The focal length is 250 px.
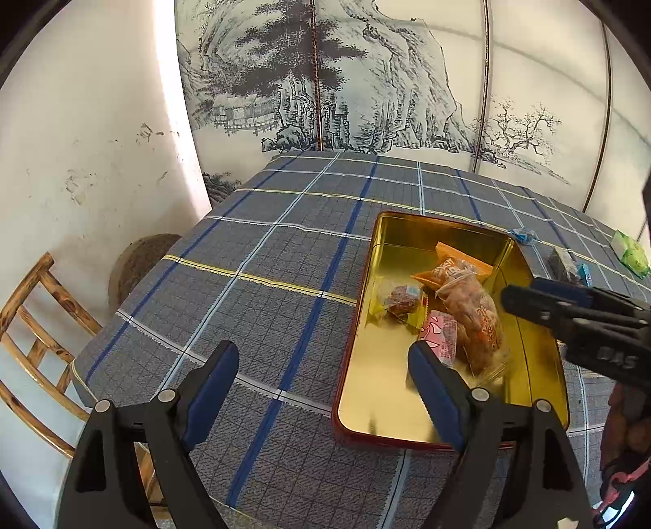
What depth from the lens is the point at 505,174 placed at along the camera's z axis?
0.59 m

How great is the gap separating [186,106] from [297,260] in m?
0.84

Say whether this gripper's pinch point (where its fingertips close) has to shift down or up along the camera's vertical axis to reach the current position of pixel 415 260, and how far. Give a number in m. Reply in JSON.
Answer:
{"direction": "up", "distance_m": 0.054}

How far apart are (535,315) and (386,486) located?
0.14 meters

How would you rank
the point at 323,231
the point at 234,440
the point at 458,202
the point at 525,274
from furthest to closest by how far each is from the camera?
the point at 458,202 > the point at 323,231 > the point at 525,274 > the point at 234,440

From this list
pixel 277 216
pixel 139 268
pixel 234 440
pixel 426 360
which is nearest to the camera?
pixel 426 360

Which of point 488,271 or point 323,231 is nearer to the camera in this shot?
point 488,271

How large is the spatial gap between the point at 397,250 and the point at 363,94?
55.4 centimetres

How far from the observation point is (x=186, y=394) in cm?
6.9

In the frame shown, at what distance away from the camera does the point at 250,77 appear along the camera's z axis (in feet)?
1.85

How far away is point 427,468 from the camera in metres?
0.13

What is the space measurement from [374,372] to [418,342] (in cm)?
9.8

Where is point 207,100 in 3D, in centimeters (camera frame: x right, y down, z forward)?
(-39.6, -60.2, 63.0)

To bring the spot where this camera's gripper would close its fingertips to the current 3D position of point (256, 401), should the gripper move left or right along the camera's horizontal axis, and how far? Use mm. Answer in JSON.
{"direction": "left", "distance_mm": 52}

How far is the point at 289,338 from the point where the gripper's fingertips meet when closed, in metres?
0.09

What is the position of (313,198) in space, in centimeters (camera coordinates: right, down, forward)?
(-1.7, -13.1, 40.8)

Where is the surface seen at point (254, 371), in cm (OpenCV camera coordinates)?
(-5.7, 7.8, 19.3)

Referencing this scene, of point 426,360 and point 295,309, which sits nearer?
point 426,360

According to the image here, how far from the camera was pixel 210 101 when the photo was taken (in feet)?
2.08

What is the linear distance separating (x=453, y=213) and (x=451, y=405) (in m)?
0.38

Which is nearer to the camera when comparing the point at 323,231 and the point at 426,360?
the point at 426,360

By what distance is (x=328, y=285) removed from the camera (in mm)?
262

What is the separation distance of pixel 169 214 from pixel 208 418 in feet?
3.25

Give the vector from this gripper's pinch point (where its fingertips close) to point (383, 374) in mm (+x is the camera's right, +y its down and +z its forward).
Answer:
(48, 45, 58)

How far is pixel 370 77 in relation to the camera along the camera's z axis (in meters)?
0.53

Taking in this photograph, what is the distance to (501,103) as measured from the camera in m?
0.45

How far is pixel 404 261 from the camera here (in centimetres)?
28.5
